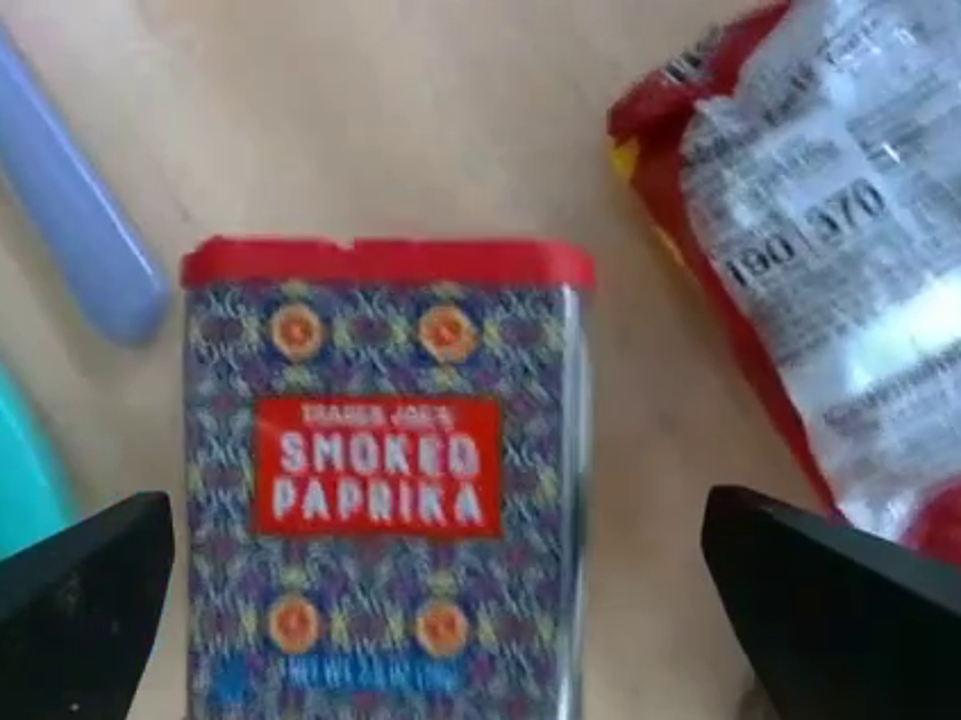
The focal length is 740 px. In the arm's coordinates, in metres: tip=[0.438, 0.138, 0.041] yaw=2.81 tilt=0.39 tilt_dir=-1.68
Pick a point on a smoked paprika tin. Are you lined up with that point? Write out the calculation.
Smoked paprika tin: at (387, 528)
Where the gripper would land: (458, 527)
Gap right in the picture ≈ -0.010 m
Gap up in the picture ≈ 0.000 m
Picture right, in the arm's axes = (cos(yaw), sin(yaw)) = (cos(2.81), sin(2.81)) = (-0.946, 0.326)
Picture up, in the arm's axes = (-sin(yaw), cos(yaw)) = (-0.326, -0.946)
Move = gap right × picture right + gap up × picture up = -0.010 × (-0.946, 0.326) + 0.000 × (-0.326, -0.946) = (0.009, -0.003) m
Target = tip + move = (0.438, 0.138) + (0.009, -0.003) = (0.447, 0.135) m
Distance to move = √(0.009² + (-0.003)²) = 0.009 m
Lined up (within 0.02 m)? 0.009 < 0.02, so yes
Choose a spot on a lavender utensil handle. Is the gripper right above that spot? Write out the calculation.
Lavender utensil handle: at (39, 160)
Where the gripper would land: (458, 527)
Gap right in the picture ≈ -0.088 m
Gap up in the picture ≈ 0.070 m
Picture right, in the arm's axes = (cos(yaw), sin(yaw)) = (cos(2.81), sin(2.81)) = (-0.946, 0.326)
Picture up, in the arm's axes = (-sin(yaw), cos(yaw)) = (-0.326, -0.946)
Move = gap right × picture right + gap up × picture up = -0.088 × (-0.946, 0.326) + 0.070 × (-0.326, -0.946) = (0.060, -0.095) m
Target = tip + move = (0.438, 0.138) + (0.060, -0.095) = (0.498, 0.043) m
Distance to move = √(0.060² + (-0.095)²) = 0.112 m
Lined up (within 0.02 m)? 0.112 ≥ 0.02, so no
